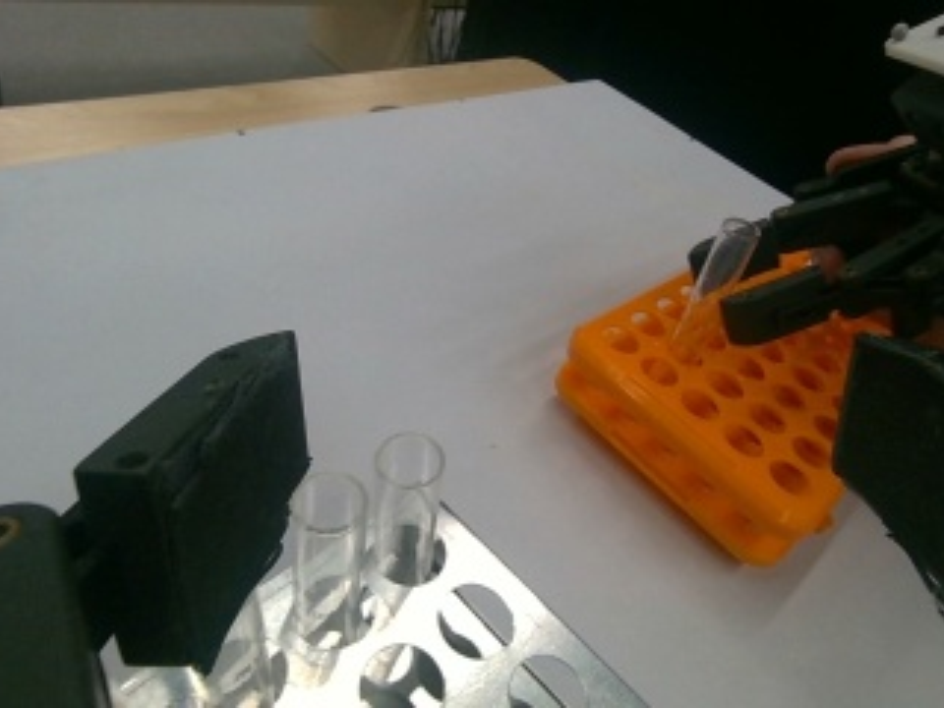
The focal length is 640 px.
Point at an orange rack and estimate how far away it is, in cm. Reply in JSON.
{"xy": [718, 420], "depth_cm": 26.7}
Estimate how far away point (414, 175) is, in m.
0.44
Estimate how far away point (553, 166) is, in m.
0.50
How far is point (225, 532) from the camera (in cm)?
7.3
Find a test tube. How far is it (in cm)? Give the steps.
Position in the image: (405, 458)
Edge pixels: (377, 509), (439, 511)
Span in pixels = sqrt((439 - 377)^2 + (511 - 509)^2) = 62 px
Physical span ≈ 1.4 cm
Depth = focal length * physical span / span in pixels = 640 * 1.4 / 62 = 14.5 cm
